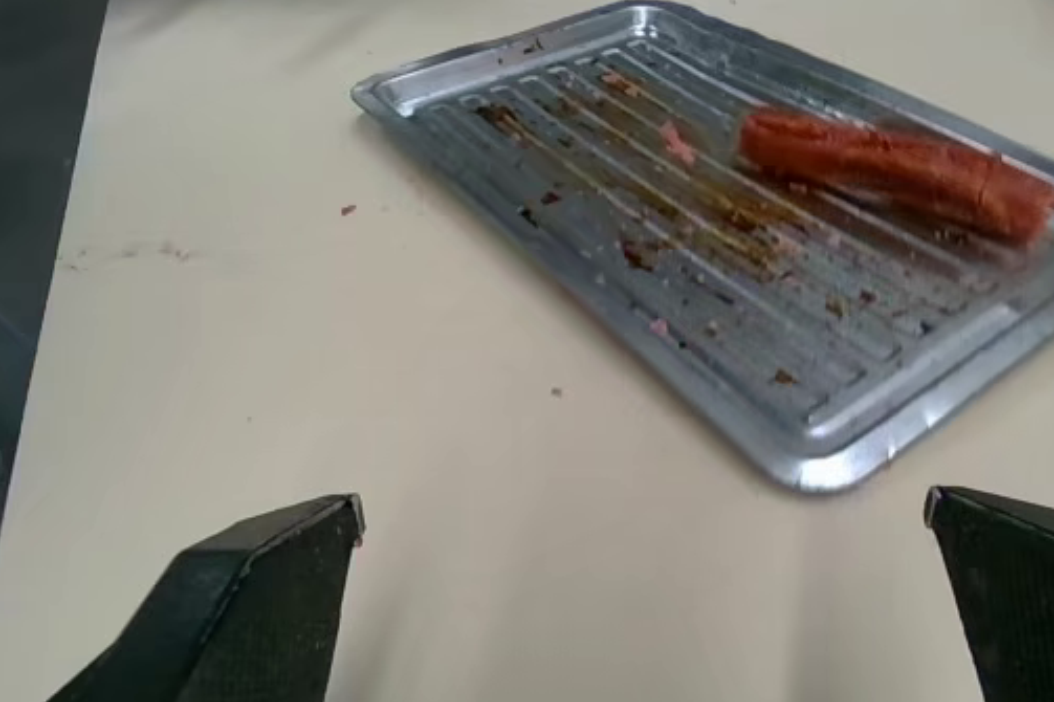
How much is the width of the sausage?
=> 2.0 centimetres
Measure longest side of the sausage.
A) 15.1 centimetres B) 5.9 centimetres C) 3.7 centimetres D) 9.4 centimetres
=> D
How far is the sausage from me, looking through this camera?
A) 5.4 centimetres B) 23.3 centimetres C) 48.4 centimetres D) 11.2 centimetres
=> B
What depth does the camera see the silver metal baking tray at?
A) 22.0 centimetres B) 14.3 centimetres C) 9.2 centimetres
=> A
